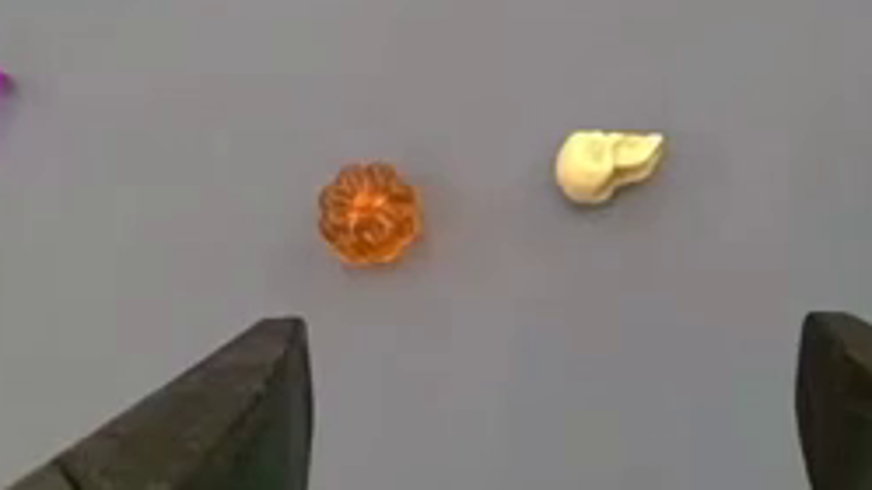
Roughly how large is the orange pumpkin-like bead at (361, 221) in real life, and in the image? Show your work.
Real size: about 2.2 cm
Opposite edges: (334, 250), (403, 180)
Apparent size = sqrt((403 - 334)^2 + (250 - 180)^2) = 98 px
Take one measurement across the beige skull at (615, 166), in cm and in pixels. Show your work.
Real size: about 2.2 cm
Opposite edges: (558, 166), (656, 166)
Apparent size = 656 - 558 = 98 px
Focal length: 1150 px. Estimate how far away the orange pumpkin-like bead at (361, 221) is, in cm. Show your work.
Depth = focal length * real size / apparent size = 1150 * 2.2 / 98 = 25.8 cm
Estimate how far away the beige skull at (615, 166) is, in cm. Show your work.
Depth = focal length * real size / apparent size = 1150 * 2.2 / 98 = 25.8 cm
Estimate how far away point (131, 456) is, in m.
0.077
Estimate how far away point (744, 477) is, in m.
0.241
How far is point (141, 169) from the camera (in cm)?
27.7
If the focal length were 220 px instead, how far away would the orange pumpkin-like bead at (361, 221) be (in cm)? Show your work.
Depth = focal length * real size / apparent size = 220 * 2.2 / 98 = 4.9 cm
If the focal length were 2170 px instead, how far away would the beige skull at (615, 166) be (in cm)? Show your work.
Depth = focal length * real size / apparent size = 2170 * 2.2 / 98 = 48.7 cm
